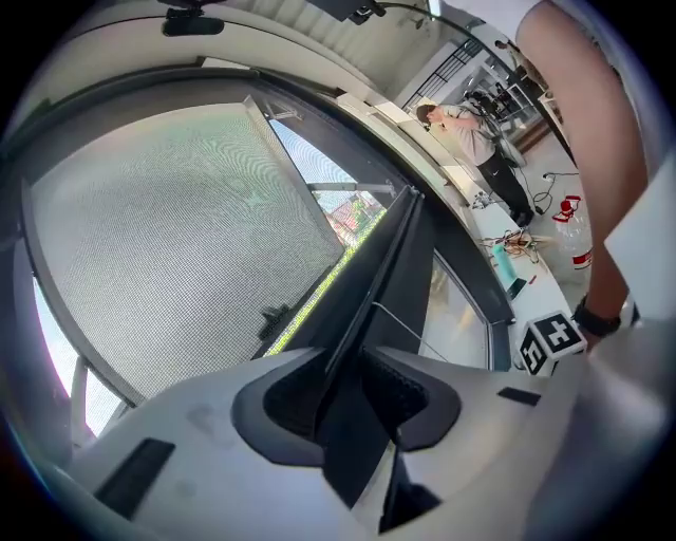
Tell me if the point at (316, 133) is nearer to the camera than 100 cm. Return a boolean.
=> True
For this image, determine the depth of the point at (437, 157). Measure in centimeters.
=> Approximately 207.7 cm.
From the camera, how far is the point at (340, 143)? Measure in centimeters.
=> Approximately 40.6 cm.
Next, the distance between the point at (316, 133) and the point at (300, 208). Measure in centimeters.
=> Approximately 26.8 cm.
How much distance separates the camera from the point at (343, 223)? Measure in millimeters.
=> Approximately 611 mm.
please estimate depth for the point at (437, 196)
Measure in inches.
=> Approximately 15.5 in.
